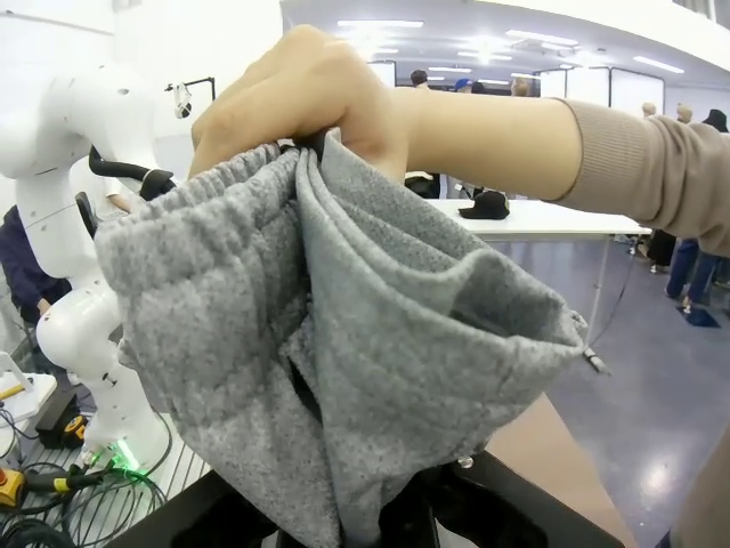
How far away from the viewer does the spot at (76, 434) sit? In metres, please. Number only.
0.73
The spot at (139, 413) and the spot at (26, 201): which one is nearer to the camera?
spot at (26, 201)
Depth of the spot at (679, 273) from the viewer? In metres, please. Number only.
2.65
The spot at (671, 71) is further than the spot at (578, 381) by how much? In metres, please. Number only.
2.24
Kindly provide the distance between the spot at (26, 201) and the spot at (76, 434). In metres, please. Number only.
0.53
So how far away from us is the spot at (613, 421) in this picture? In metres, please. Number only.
1.70
